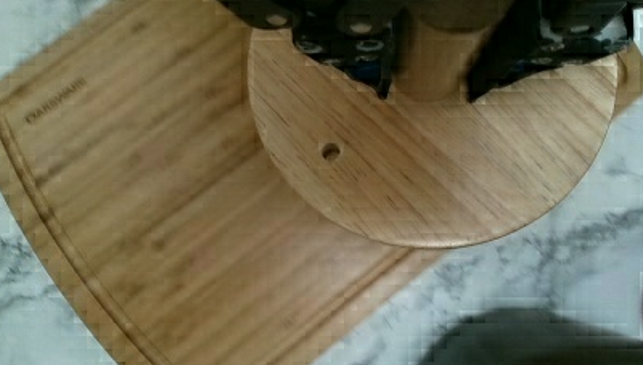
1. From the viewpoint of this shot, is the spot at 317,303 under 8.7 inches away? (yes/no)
no
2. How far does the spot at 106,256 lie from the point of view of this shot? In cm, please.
The spot at 106,256 sits about 34 centimetres away.
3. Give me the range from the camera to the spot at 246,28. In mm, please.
About 358 millimetres from the camera.
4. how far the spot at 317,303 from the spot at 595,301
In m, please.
Roughly 0.20 metres in a straight line.
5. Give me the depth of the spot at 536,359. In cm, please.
Maybe 23 centimetres.
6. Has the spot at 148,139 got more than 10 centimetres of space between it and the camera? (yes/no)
yes
